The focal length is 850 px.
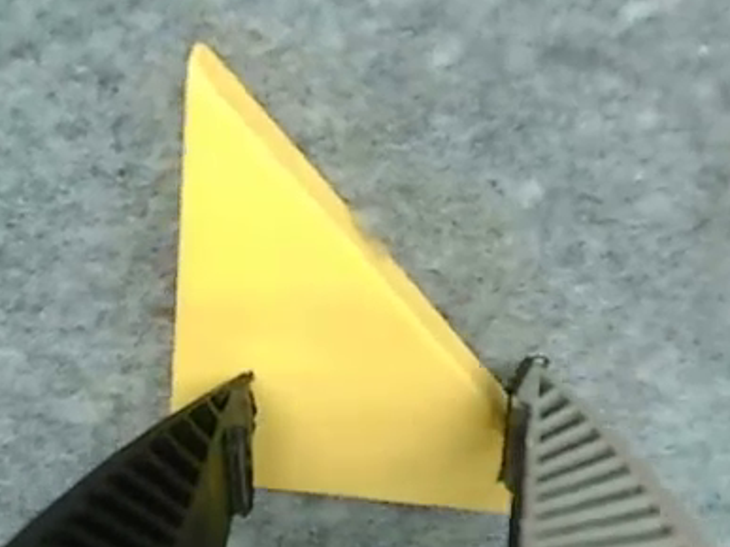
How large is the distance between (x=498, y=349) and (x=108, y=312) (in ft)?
0.185

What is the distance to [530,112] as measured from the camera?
0.340 ft

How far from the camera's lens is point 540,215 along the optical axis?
0.113 meters

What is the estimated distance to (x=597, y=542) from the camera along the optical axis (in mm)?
91

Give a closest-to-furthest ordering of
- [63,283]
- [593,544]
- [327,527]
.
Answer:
1. [593,544]
2. [63,283]
3. [327,527]

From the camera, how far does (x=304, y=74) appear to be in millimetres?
98

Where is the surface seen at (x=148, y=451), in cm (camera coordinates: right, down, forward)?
(-2.7, 2.2, 10.4)

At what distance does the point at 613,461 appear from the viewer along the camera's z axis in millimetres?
103

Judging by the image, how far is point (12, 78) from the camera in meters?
0.095

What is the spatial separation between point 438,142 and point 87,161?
4.3 cm

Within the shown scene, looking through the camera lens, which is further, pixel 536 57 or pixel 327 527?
pixel 327 527

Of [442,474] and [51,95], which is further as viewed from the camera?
[442,474]

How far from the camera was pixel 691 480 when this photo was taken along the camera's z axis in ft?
0.483

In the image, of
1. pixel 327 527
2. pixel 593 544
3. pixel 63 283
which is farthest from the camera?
pixel 327 527

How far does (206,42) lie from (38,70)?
0.020 metres

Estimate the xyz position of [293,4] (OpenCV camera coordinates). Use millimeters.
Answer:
(-8, -29, 93)

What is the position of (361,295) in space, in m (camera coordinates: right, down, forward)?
(-0.001, 0.003, 0.112)

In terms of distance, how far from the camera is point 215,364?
11.9cm

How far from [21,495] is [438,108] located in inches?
3.68

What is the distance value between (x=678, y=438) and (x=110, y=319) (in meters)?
0.091

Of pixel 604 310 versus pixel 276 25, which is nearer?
pixel 276 25

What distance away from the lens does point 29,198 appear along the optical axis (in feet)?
0.344

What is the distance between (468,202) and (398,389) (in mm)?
29
